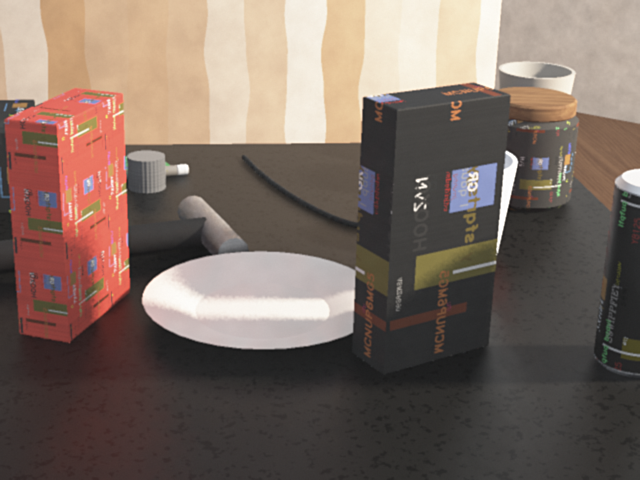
Would you say the cap seen at column 146, row 171 is behind the box seen at column 68, row 211, depth-wise, from the camera's view?
A) No
B) Yes
Answer: B) Yes
which one is more distant the point at column 245, row 210 or the plate seen at column 255, row 300
A) the point at column 245, row 210
B) the plate seen at column 255, row 300
Answer: A) the point at column 245, row 210
How do the jar seen at column 541, row 147 and the point at column 298, row 60 compare, which is closer to the camera?
A) the point at column 298, row 60
B) the jar seen at column 541, row 147
Answer: B) the jar seen at column 541, row 147
Measure the straight-line distance from the cap seen at column 146, row 171 to the plate seen at column 255, row 300.
A) 28 cm
B) 16 cm
Answer: A) 28 cm
